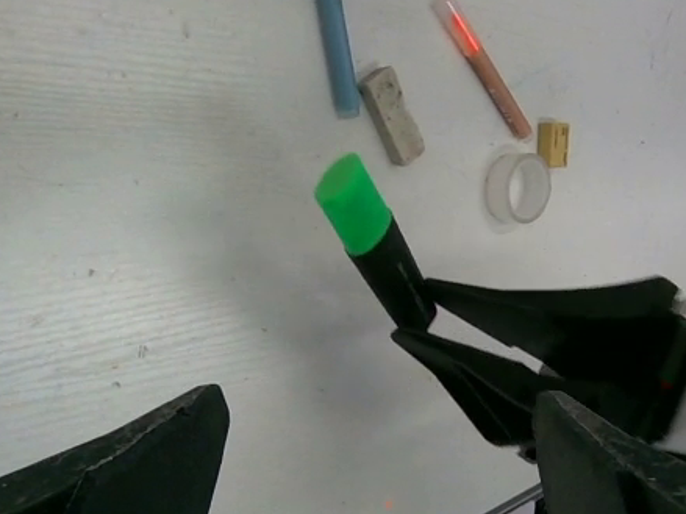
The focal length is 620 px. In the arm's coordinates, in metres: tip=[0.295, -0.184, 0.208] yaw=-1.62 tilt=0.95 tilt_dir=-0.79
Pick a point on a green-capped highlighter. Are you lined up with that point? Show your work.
Green-capped highlighter: at (350, 200)
Where the gripper would land if it went straight down: (115, 297)
Gap right in the picture ~ 0.058 m
Gap up in the picture ~ 0.045 m
Picture right, in the arm's axes = (cos(yaw), sin(yaw)) = (cos(-1.62), sin(-1.62)) = (-0.049, -0.999)
Picture up, in the arm's axes = (-sin(yaw), cos(yaw)) = (0.999, -0.049)
Move = gap right * picture right + gap up * picture up = 0.058 * (-0.049, -0.999) + 0.045 * (0.999, -0.049) = (0.042, -0.060) m
New position = tip + move = (0.295, -0.184) + (0.042, -0.060) = (0.337, -0.244) m
Distance to move = sqrt(0.042**2 + (-0.060)**2) = 0.073 m
Lined up (within 0.02 m)? 0.073 >= 0.02, so no
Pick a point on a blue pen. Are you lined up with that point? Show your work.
Blue pen: at (336, 75)
Where the gripper would land if it went straight down: (115, 297)
Gap right in the picture ~ 0.122 m
Gap up in the picture ~ 0.108 m
Picture right, in the arm's axes = (cos(yaw), sin(yaw)) = (cos(-1.62), sin(-1.62)) = (-0.049, -0.999)
Picture up, in the arm's axes = (-sin(yaw), cos(yaw)) = (0.999, -0.049)
Move = gap right * picture right + gap up * picture up = 0.122 * (-0.049, -0.999) + 0.108 * (0.999, -0.049) = (0.102, -0.127) m
New position = tip + move = (0.295, -0.184) + (0.102, -0.127) = (0.397, -0.311) m
Distance to move = sqrt(0.102**2 + (-0.127)**2) = 0.163 m
Lined up (within 0.02 m)? 0.163 >= 0.02, so no
